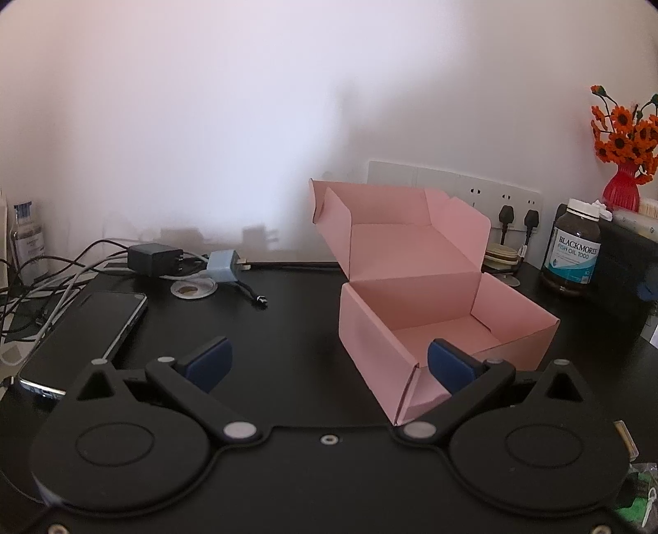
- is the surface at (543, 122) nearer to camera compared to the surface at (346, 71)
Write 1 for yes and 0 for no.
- 0
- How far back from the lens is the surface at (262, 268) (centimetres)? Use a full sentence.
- Along the camera's viewing axis, the surface at (262, 268) is 41.6 centimetres out.
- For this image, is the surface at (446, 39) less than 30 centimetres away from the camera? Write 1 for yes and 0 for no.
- 0
